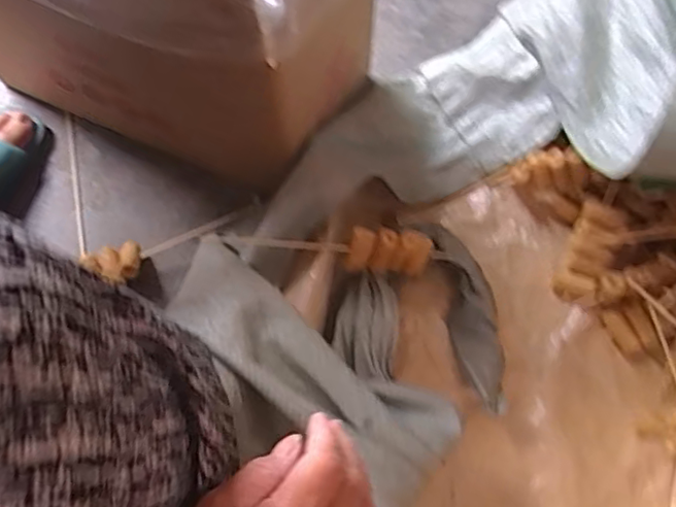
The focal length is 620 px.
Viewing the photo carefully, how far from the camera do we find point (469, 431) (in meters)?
0.56

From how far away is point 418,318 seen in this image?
1.941ft

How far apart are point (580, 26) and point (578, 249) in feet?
0.68

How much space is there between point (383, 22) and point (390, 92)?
129mm

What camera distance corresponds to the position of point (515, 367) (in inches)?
23.12

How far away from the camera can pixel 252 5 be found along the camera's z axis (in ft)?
1.20

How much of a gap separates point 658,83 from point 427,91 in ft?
0.88

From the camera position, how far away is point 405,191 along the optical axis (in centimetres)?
64.7

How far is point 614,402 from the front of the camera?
57.1 cm

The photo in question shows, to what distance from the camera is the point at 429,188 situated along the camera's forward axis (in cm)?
64.9

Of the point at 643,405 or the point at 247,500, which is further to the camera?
the point at 643,405

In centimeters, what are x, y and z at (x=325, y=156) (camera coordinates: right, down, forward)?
(-1.2, -8.7, 55.7)

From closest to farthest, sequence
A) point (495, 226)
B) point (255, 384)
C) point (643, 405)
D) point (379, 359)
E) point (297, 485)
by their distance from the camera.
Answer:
1. point (297, 485)
2. point (255, 384)
3. point (379, 359)
4. point (643, 405)
5. point (495, 226)

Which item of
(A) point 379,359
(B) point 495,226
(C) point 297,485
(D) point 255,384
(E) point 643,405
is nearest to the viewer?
(C) point 297,485

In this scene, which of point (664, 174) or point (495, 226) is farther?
point (495, 226)

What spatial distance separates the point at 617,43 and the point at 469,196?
20.1 centimetres

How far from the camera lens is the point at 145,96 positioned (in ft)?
1.85

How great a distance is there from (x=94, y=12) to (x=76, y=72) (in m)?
0.18

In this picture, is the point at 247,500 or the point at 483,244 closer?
the point at 247,500

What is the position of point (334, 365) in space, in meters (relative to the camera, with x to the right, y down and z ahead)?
(-0.003, 0.078, 0.432)

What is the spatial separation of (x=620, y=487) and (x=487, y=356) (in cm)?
15.8

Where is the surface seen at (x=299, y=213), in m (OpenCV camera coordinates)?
(-0.033, -0.034, 0.527)

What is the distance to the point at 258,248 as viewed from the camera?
52.8 cm
